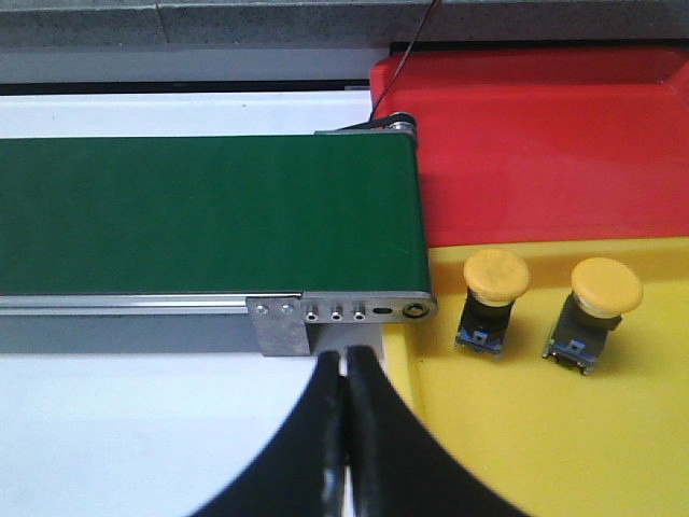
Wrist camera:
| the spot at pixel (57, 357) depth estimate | 37 centimetres |
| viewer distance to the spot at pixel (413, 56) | 53 centimetres |
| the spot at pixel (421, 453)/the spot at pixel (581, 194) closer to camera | the spot at pixel (421, 453) |
